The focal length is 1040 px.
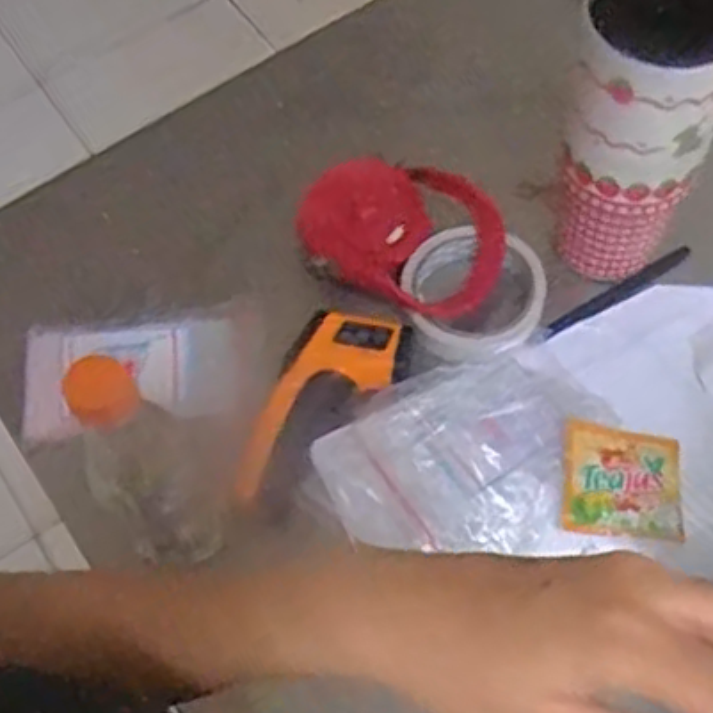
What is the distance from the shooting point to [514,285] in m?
0.71

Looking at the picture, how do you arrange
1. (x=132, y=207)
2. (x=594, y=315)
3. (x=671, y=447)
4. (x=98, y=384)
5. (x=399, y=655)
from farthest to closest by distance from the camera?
1. (x=132, y=207)
2. (x=594, y=315)
3. (x=671, y=447)
4. (x=98, y=384)
5. (x=399, y=655)

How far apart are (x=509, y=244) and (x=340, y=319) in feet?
0.43

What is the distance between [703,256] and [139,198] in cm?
58.0

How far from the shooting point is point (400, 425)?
25.72 inches

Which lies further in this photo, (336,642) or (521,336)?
(521,336)

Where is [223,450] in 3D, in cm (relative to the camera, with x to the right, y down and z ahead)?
(-8.5, 6.0, 66.2)

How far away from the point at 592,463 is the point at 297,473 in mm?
182

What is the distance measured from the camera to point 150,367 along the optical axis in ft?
2.28

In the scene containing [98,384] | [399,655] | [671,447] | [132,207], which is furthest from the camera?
[132,207]

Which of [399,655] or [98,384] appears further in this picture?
[98,384]

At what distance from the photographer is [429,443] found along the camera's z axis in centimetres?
64.6

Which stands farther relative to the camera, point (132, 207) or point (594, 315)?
point (132, 207)

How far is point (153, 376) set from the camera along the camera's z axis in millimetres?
694

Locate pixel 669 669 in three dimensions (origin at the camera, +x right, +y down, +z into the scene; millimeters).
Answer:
(84, 84, 277)

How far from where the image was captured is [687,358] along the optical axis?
26.59 inches

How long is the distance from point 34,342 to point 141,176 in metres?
0.20

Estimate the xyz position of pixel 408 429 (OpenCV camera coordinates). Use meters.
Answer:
(0.032, 0.046, 0.652)

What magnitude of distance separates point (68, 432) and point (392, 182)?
275 mm

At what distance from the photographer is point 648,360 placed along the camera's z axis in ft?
2.23

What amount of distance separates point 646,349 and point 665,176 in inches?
5.18

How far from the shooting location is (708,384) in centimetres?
66.5

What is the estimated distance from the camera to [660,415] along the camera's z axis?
0.66 m
